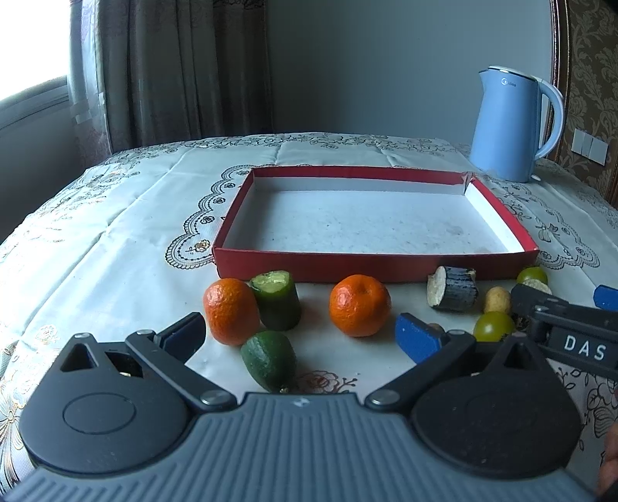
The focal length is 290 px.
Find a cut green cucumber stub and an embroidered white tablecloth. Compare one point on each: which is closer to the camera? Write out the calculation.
Cut green cucumber stub: at (276, 305), depth ≈ 19.4 cm
Embroidered white tablecloth: at (116, 232), depth ≈ 31.4 cm
Comparison: 19.4 < 31.4
Closer to the camera: cut green cucumber stub
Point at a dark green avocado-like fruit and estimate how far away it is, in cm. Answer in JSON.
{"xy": [269, 359], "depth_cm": 14.8}
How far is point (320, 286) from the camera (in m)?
0.24
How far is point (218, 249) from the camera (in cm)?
22.5
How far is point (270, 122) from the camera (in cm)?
132.8
